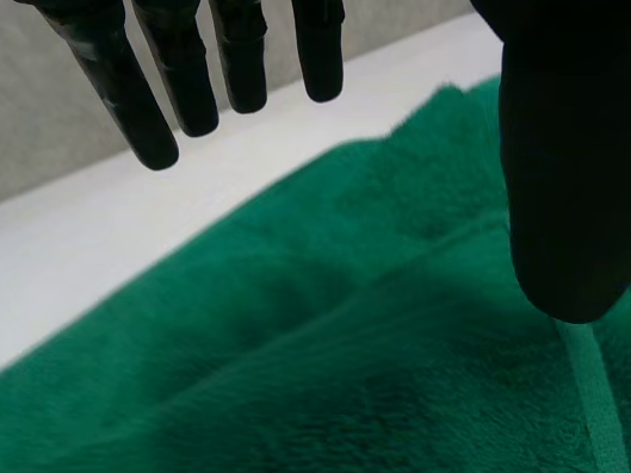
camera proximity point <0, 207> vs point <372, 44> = Point <0, 207>.
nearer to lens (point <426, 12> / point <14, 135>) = Point <14, 135>.
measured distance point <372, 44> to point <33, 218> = 597 millimetres.
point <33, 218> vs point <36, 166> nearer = Point <33, 218>.
